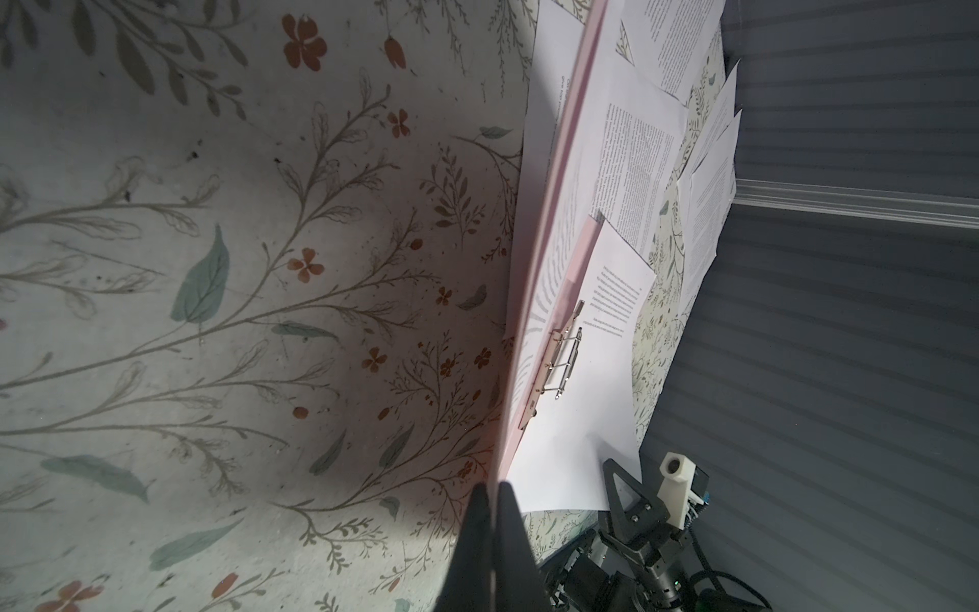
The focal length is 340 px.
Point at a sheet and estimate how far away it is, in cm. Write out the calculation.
Location: (562, 440)
Opposite edges: (561, 508), (652, 270)
Size in pixels = sqrt((652 - 561)^2 + (508 - 270)^2) = 255 px
Real size: about 32.1 cm
Depth = focal length * real size / size in pixels = 340 * 32.1 / 255 = 42.8 cm
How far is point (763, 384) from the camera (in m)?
0.718
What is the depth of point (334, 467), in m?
0.193
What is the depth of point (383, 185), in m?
0.167
